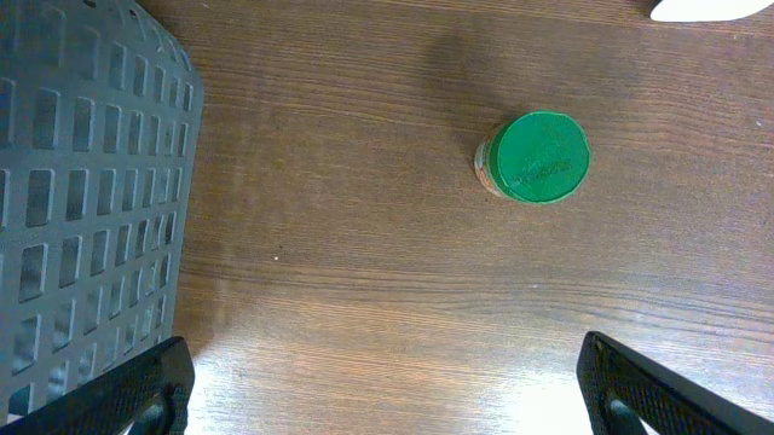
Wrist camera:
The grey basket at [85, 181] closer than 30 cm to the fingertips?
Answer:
Yes.
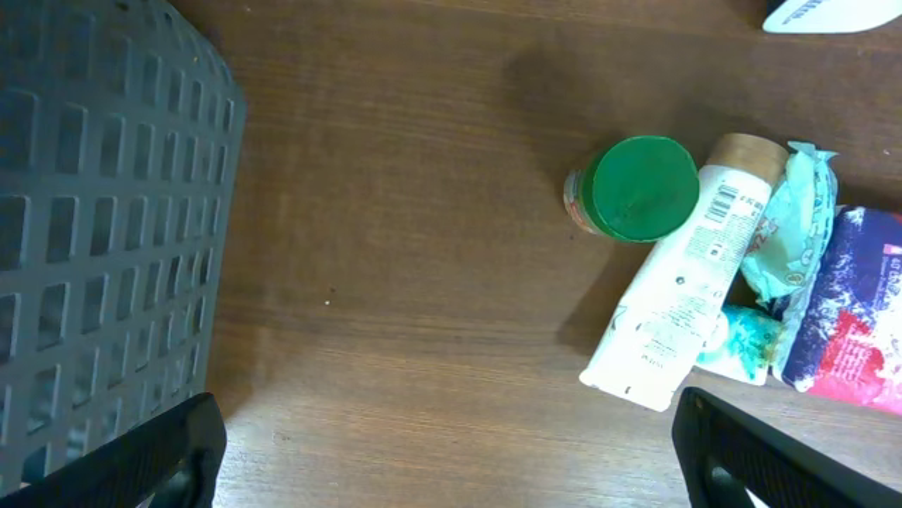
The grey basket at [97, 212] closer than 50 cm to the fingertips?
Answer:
Yes.
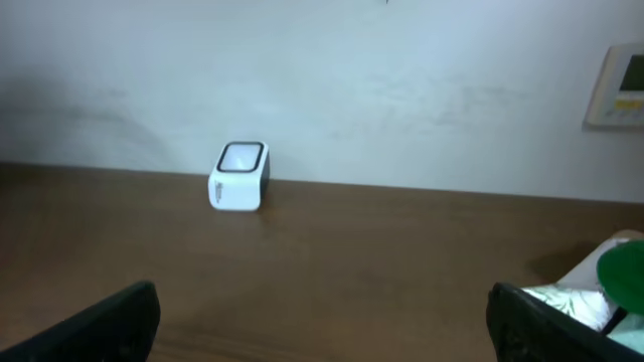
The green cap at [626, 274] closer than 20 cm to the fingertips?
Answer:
No.
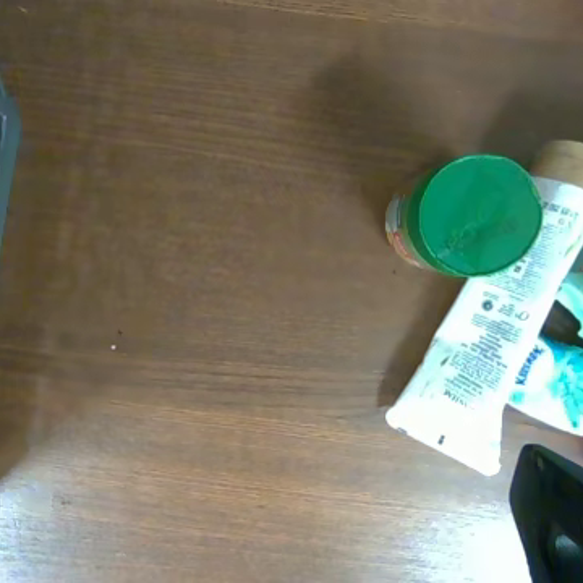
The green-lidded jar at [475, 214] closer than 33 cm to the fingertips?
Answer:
Yes.
